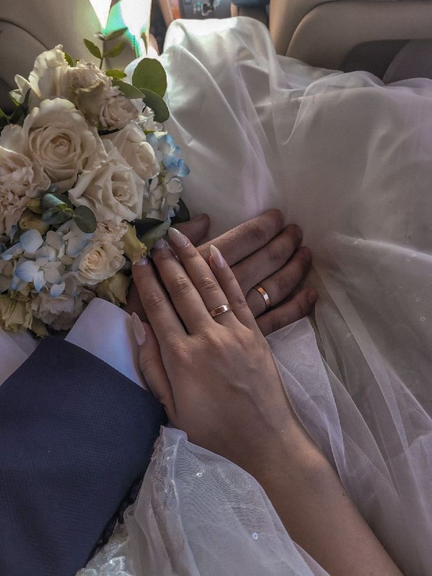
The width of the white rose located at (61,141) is 2 in.
